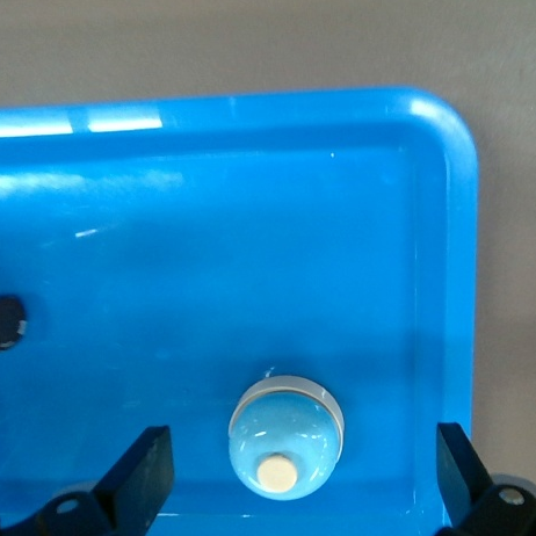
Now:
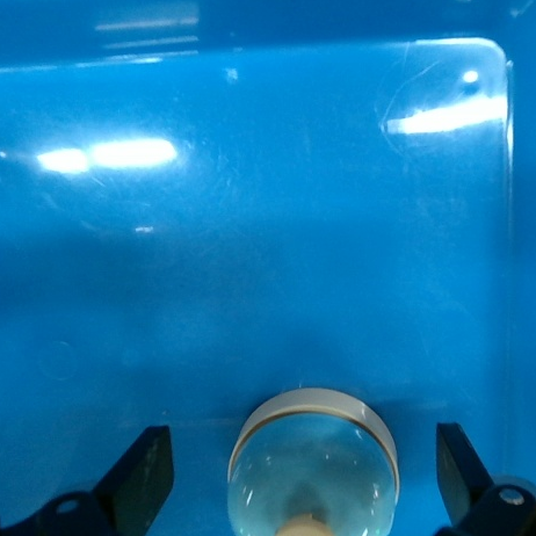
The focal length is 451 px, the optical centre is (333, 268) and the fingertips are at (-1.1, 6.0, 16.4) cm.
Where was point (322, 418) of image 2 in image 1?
[292, 395]
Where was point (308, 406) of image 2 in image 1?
[283, 387]
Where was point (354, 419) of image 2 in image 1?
[313, 397]
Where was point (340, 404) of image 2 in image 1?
[304, 386]
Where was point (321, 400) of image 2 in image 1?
[292, 384]
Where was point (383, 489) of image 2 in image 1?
[331, 444]
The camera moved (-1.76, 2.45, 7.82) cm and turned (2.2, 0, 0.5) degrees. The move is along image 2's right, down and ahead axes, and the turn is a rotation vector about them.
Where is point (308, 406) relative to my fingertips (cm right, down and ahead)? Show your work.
Match in image 1: (283, 387)
Lens distortion: small
Without the rotation = (283, 387) rotated by (-2.2, 0, -0.5) degrees = (284, 406)
Parallax in x = 284 - 308 = -24 px
Pixels from centre = 284 - 333 = -49 px
Depth = (focal length · move right - pixels from centre · move ahead) / parallax = (451 · (-1.76) - (-49) · 7.82) / (-24) = (-793.76 - (-383.18)) / (-24) = -410.58 / (-24) = 17.1 cm
Right of the camera = (x - centre x) · depth / focal length = (308 - 333) · 17.1 / 451 = -0.9 cm
Down from the camera = (y - centre y) · depth / focal length = (406 - 268) · 17.1 / 451 = 5.2 cm
From the fingertips = (right, down, depth) - fingertips = (-0.9, 5.2, 17.1) - (-1.1, 6.0, 16.4) = (0.2, -0.8, 0.7) cm
Would closing now pinch that exact spot? maybe
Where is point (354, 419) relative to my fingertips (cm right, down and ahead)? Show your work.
Match in image 1: (313, 397)
Lens distortion: small
Without the rotation = (313, 397) rotated by (-2.2, 0, -0.5) degrees = (314, 416)
Parallax in x = 314 - 354 = -40 px
Pixels from centre = 314 - 333 = -19 px
Depth = (focal length · move right - pixels from centre · move ahead) / parallax = (451 · (-1.76) - (-19) · 7.82) / (-40) = (-793.76 - (-148.58)) / (-40) = -645.18 / (-40) = 16.1 cm
Right of the camera = (x - centre x) · depth / focal length = (354 - 333) · 16.1 / 451 = 0.7 cm
Down from the camera = (y - centre y) · depth / focal length = (419 - 268) · 16.1 / 451 = 5.4 cm
From the fingertips = (right, down, depth) - fingertips = (0.7, 5.4, 16.1) - (-1.1, 6.0, 16.4) = (1.8, -0.6, -0.3) cm
Would closing now pinch that exact spot? yes
